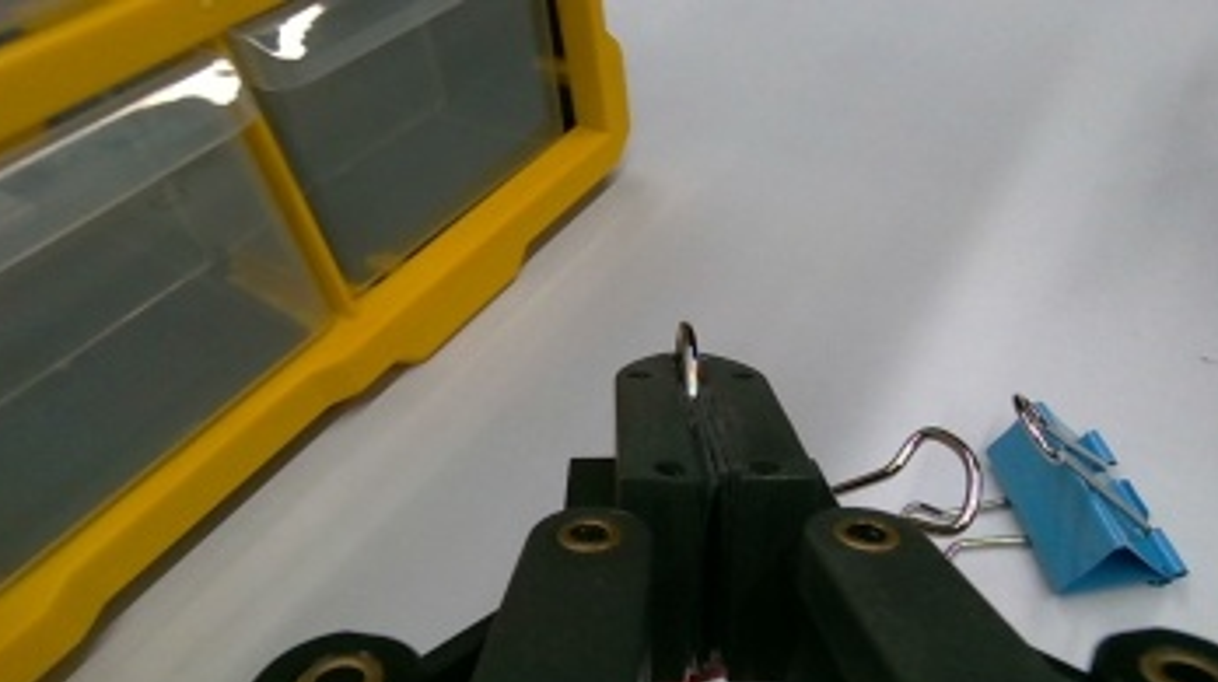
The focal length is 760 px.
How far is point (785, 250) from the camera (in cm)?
26.6
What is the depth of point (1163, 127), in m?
0.293
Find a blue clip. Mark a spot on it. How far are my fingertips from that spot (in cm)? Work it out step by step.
Where the fingertips would meet: at (698, 470), depth ≈ 11.4 cm
Blue clip: at (1100, 543), depth ≈ 16.0 cm
Ahead = object depth − fingertip depth = 16.0 − 11.4 = 4.6 cm
Right of the fingertips ≈ 8.9 cm
Down from the fingertips ≈ 1.9 cm
Distance = √(ahead² + right² + down²) = √(4.6² + 8.9² + 1.9²) = 10.2 cm
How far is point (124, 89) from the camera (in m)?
0.156
